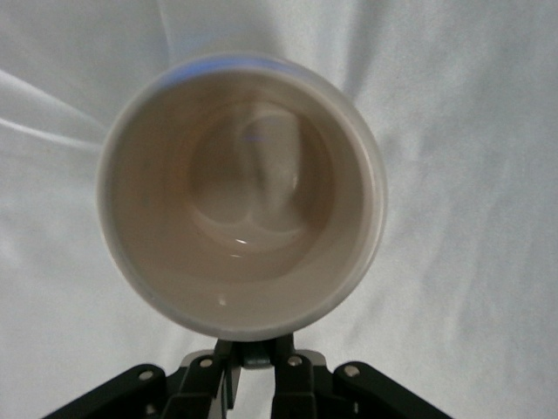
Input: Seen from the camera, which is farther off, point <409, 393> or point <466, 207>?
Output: point <466, 207>
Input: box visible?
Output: no
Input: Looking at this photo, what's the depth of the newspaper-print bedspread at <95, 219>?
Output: I can't tell, because I don't see any newspaper-print bedspread.
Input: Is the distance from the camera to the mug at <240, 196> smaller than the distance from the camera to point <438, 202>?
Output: yes
